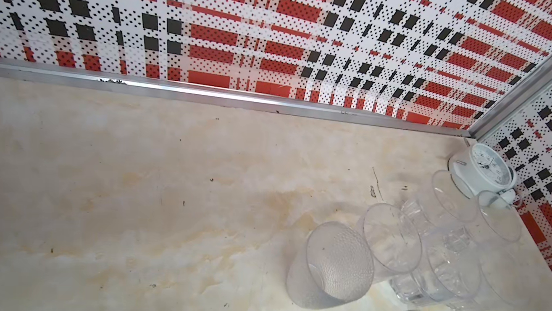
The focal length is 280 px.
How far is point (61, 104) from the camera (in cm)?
35.6
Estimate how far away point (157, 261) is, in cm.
31.1
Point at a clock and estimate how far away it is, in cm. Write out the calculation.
Pixel: (481, 171)
Edges: (448, 166), (516, 176)
Size in the image = √((516 - 448)² + (176 - 166)²) = 69 px
True size ≈ 14.0 cm
Distance = focal length · true size / size in the image = 280 · 14.0 / 69 = 56.8 cm
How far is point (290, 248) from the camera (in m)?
0.380
